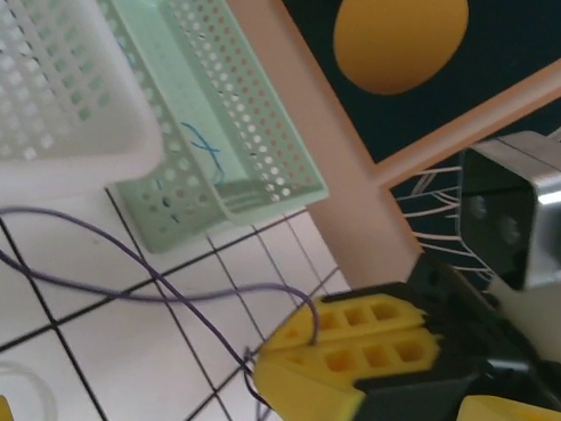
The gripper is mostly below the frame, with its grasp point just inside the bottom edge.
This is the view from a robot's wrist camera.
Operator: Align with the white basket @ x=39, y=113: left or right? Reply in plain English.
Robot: Left, as far as I can tell.
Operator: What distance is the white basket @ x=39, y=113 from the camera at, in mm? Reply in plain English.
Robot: Roughly 258mm.
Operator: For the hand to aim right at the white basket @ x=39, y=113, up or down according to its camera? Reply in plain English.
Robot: Head up to aim at the white basket @ x=39, y=113.
